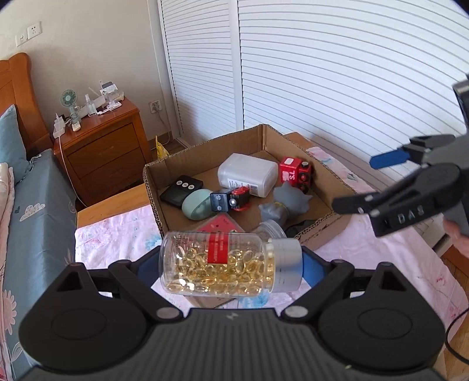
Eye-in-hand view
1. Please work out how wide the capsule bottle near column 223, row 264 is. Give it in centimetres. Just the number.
4.0
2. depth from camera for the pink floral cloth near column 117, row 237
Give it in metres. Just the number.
0.336
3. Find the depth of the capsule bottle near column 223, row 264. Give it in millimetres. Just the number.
121
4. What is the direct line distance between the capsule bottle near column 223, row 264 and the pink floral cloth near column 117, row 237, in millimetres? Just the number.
290
